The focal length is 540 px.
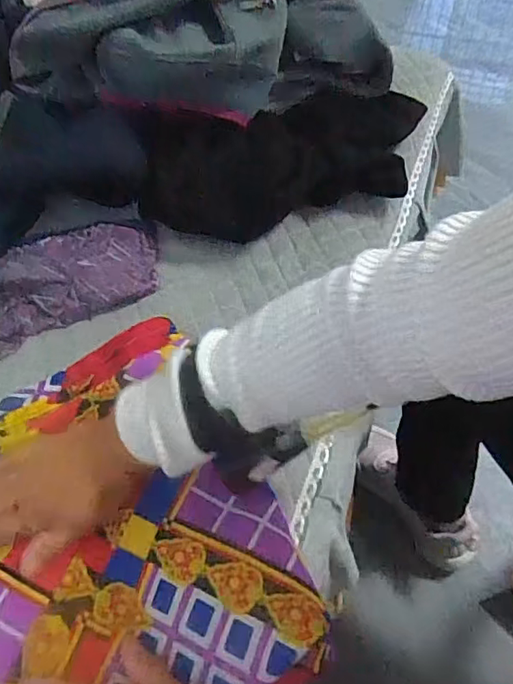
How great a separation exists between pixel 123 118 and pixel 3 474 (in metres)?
0.361

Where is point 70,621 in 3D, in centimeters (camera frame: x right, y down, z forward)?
(-12.9, 19.2, 38.8)

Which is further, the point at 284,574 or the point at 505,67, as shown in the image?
the point at 505,67

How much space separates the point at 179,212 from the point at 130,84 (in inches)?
5.39

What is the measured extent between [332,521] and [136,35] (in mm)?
485

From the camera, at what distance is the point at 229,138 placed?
0.552m

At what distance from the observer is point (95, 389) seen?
448 mm

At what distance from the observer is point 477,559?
78.9cm

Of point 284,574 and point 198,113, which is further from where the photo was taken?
point 198,113

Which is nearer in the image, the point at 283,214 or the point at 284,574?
the point at 284,574

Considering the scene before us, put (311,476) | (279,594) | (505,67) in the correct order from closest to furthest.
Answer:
(279,594) → (311,476) → (505,67)

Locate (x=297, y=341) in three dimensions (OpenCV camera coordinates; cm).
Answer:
(2.4, -0.1, 31.4)

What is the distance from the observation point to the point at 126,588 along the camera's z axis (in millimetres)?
396

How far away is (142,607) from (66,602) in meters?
0.055

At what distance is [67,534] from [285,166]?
15.44 inches

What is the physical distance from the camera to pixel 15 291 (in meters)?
0.515

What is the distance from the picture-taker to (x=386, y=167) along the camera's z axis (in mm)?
546

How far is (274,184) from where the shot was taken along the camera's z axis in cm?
55.6

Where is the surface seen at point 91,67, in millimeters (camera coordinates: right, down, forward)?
(-168, -281, 535)

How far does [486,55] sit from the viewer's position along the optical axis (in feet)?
3.599

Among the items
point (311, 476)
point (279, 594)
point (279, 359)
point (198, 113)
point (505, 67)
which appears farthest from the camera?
point (505, 67)

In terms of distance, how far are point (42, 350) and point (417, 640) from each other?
0.604m

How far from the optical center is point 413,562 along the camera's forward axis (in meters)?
0.797
